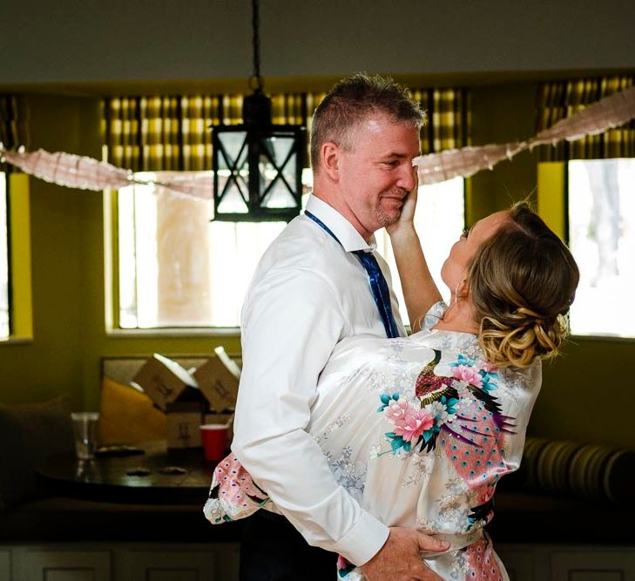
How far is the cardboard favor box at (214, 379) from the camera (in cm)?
367.2
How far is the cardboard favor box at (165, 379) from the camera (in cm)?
386.1
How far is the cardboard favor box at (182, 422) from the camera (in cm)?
360.2
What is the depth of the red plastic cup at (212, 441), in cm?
337.9
